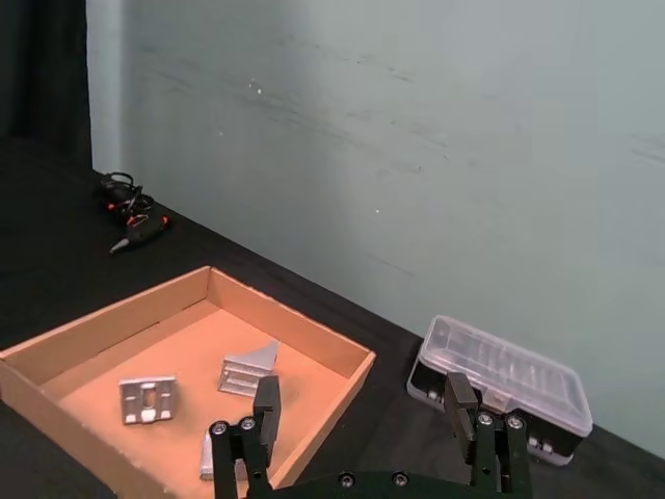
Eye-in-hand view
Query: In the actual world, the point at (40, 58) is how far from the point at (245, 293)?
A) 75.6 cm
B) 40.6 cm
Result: A
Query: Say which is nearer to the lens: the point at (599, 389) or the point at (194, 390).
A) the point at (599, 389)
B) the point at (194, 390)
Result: B
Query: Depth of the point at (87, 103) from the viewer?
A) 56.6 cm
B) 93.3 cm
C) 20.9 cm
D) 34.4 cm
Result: B
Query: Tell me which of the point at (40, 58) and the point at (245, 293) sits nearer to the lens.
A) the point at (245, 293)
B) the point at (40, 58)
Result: A
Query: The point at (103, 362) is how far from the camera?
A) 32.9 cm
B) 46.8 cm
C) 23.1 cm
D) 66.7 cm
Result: A
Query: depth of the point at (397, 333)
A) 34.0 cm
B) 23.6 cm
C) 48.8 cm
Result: C
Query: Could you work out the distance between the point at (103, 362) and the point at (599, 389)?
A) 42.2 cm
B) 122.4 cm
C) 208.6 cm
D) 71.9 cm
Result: D
